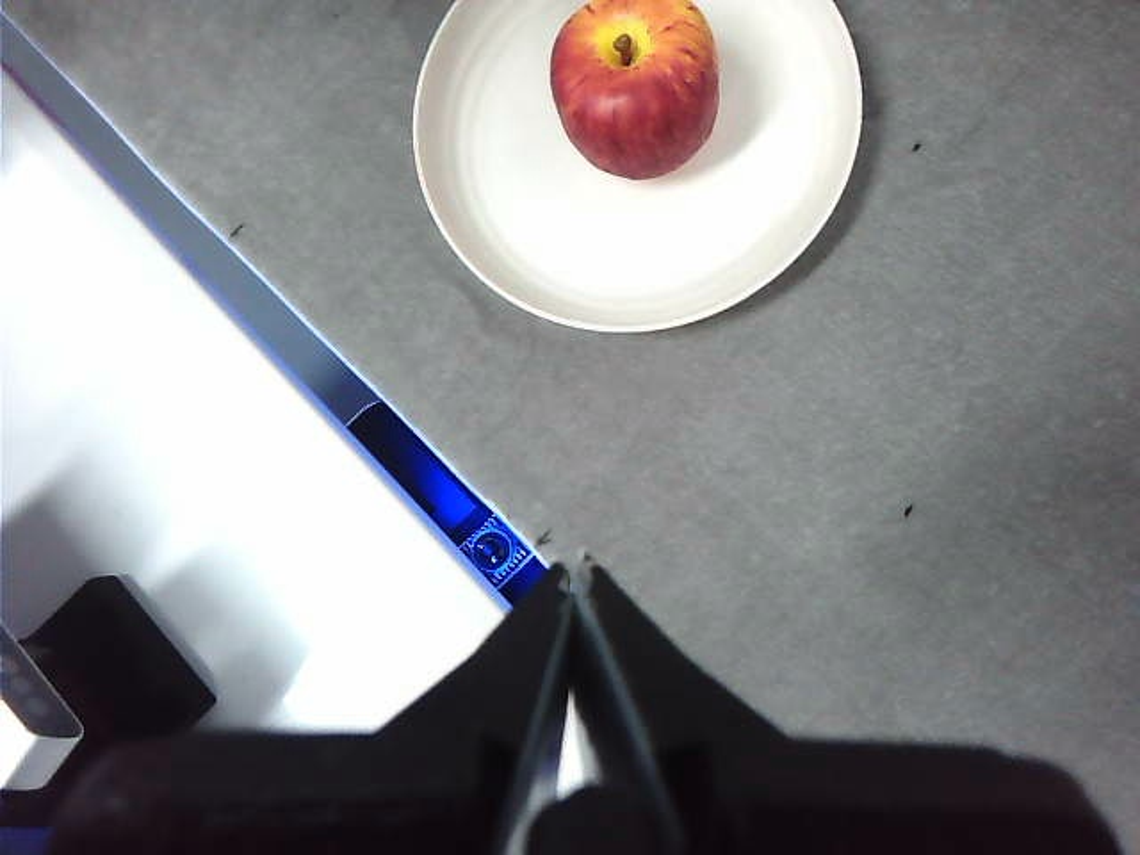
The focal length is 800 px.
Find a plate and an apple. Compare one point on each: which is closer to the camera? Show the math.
Plate: pixel (588, 248), depth ≈ 37.6 cm
Apple: pixel (635, 72), depth ≈ 31.5 cm
Depths: 31.5 < 37.6
Closer: apple
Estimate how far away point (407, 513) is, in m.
0.38
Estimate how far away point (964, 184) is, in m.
0.36
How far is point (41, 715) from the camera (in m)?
0.29
